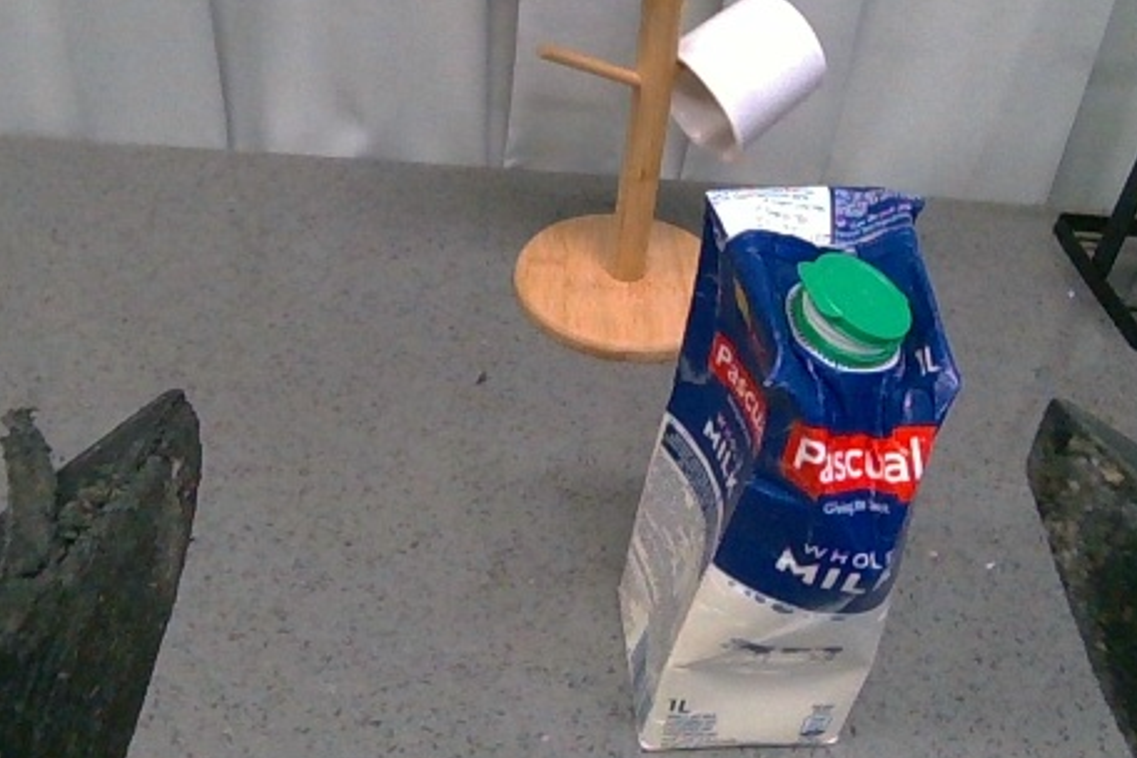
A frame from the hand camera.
Q1. Does the cup need moving right or left to be centred horizontally in the frame?
A1. Left

Q2. Is the cup more than 4 centimetres in width? Return a boolean.
A2. True

